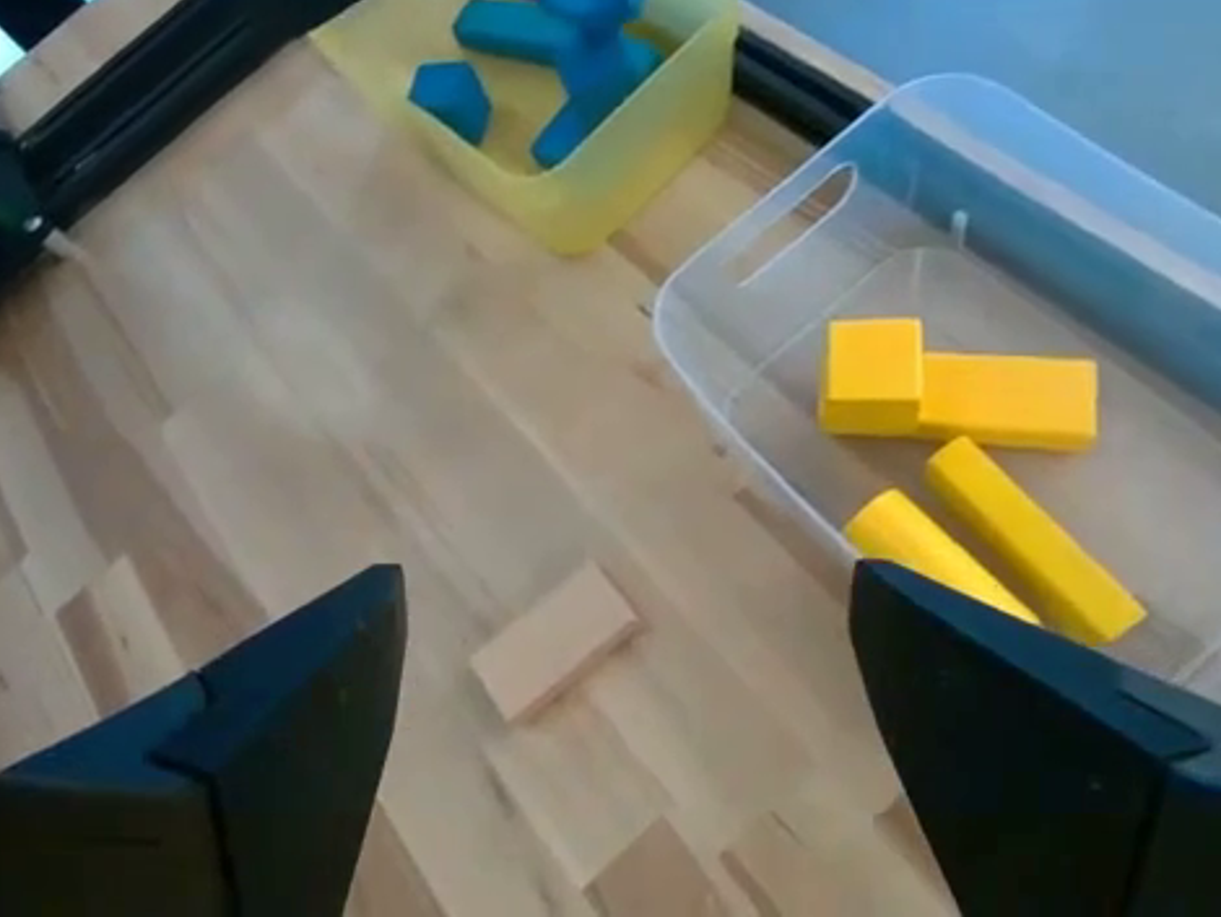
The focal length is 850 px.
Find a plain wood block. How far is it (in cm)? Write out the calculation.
Position in the image: (554, 640)
Opposite edges: (488, 697), (621, 592)
Span in pixels = sqrt((621 - 488)^2 + (697 - 592)^2) = 169 px
Actual span ≈ 6.3 cm
Depth = focal length * actual span / span in pixels = 850 * 6.3 / 169 = 31.7 cm
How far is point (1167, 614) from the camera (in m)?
0.27
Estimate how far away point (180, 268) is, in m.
0.47
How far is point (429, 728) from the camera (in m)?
0.33
